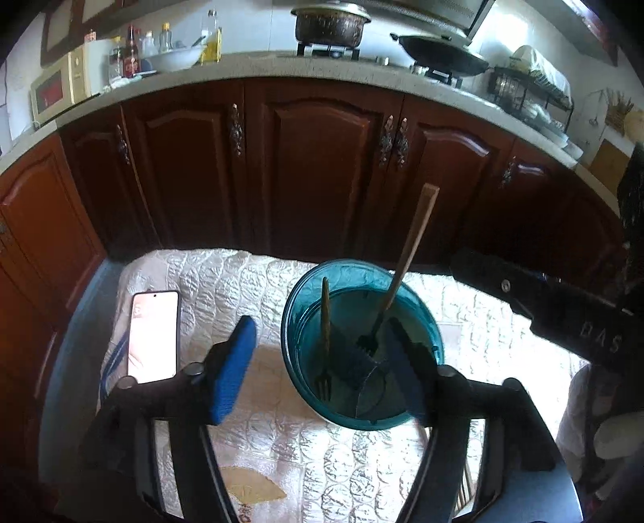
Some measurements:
Would the spot at pixel (452, 92) be farther from the viewpoint than the spot at pixel (250, 397)? (Y/N)
Answer: Y
Find the real distance, not the image one, between the spot at pixel (390, 421) and the spot at pixel (412, 399). Reply in plain English.
Answer: The straight-line distance between the spot at pixel (390, 421) and the spot at pixel (412, 399) is 86 millimetres.
What's the depth to the spot at pixel (390, 421)? Reply in plain English.
Answer: The camera sees the spot at pixel (390, 421) at a depth of 135 millimetres.
The spot at pixel (317, 286) and the spot at pixel (412, 399): which one is nearer to the camera? Reply in plain English.
Answer: From the camera's viewpoint, the closer of the spot at pixel (317, 286) and the spot at pixel (412, 399) is the spot at pixel (412, 399).
How far away from the viewer does the spot at pixel (296, 288) sit? Reply in plain English.
Answer: In camera coordinates, the spot at pixel (296, 288) has a depth of 164 millimetres.
From the spot at pixel (296, 288), how far is the spot at pixel (521, 361)? Reply in plain English.
Answer: A straight line from the spot at pixel (296, 288) to the spot at pixel (521, 361) would be 373 millimetres long.
What depth would a depth sensor at the camera report for the spot at pixel (521, 361)? Reply in plain English.
Answer: The estimated depth of the spot at pixel (521, 361) from the camera is 267 millimetres.
